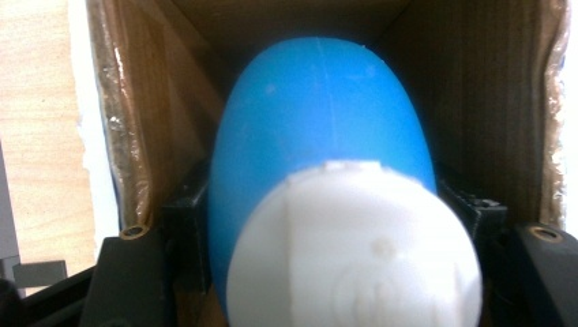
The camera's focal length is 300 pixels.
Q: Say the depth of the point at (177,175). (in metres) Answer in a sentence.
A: The point at (177,175) lies at roughly 0.083 m from the camera.
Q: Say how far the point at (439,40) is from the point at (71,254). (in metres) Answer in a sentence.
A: The Euclidean distance from the point at (439,40) to the point at (71,254) measures 0.310 m.
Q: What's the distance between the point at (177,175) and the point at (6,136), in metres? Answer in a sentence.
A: As the crow flies, the point at (177,175) to the point at (6,136) is 0.265 m.
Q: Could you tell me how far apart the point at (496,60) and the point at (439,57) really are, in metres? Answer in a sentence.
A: The distance from the point at (496,60) to the point at (439,57) is 0.027 m.
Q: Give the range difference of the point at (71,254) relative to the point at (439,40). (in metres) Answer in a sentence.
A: The camera's distance to the point at (71,254) is greater than its distance to the point at (439,40) by 0.154 m.
